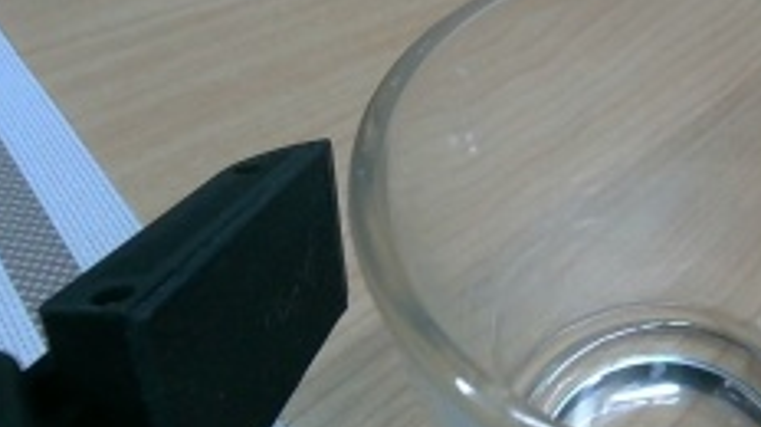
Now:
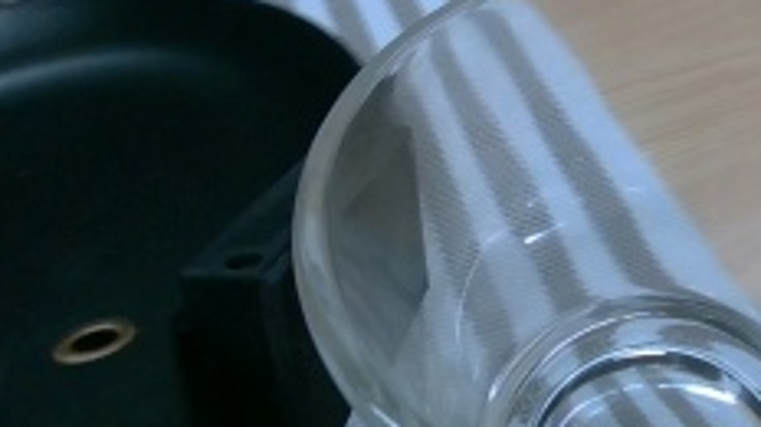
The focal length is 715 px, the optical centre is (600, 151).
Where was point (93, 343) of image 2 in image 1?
on the gripper
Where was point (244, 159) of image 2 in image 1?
out of view
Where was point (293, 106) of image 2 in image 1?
out of view
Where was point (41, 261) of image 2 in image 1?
out of view
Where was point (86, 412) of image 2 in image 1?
on the gripper
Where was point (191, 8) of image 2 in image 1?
out of view
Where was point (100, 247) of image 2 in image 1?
out of view
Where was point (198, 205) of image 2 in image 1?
out of view
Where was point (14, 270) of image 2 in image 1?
out of view
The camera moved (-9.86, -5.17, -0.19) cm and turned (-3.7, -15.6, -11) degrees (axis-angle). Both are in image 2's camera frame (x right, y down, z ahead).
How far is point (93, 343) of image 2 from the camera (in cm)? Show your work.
In image 1: it moves with the camera, so can't triangulate
Depth by eye ~ 6.5 cm
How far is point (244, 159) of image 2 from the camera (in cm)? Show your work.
In image 1: out of view, so can't triangulate
Depth by eye ~ 21.6 cm
